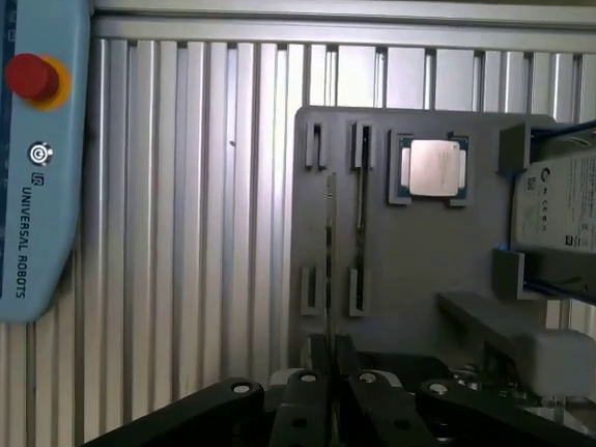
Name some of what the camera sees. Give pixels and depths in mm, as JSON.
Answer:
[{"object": "red button", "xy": [32, 75], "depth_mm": 264}, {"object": "table", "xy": [196, 228], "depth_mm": 329}, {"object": "control tablet", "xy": [19, 175], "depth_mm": 284}, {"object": "tray", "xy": [423, 269], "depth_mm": 322}]

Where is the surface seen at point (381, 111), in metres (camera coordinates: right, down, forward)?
(0.066, -0.088, 0.319)

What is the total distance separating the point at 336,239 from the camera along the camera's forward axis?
320 millimetres

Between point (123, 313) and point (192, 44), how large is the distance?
0.224 meters

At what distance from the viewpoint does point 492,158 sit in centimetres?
32.0

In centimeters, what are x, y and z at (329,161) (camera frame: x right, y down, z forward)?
(2.4, -4.9, 32.0)

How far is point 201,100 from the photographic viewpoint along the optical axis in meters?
0.326

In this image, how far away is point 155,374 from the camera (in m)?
0.332

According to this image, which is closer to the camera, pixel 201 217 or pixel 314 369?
pixel 314 369

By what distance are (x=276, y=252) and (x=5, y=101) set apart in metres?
0.223

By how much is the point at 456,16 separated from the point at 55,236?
34.8 cm

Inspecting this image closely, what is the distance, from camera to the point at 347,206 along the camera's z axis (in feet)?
1.051

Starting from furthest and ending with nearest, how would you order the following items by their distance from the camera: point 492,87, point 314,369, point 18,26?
point 492,87 → point 18,26 → point 314,369

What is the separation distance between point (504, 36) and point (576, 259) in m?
0.191

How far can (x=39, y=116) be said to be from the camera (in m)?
0.281

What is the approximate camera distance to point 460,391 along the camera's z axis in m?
0.099

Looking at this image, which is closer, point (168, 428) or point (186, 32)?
point (168, 428)

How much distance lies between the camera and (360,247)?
12.56 inches
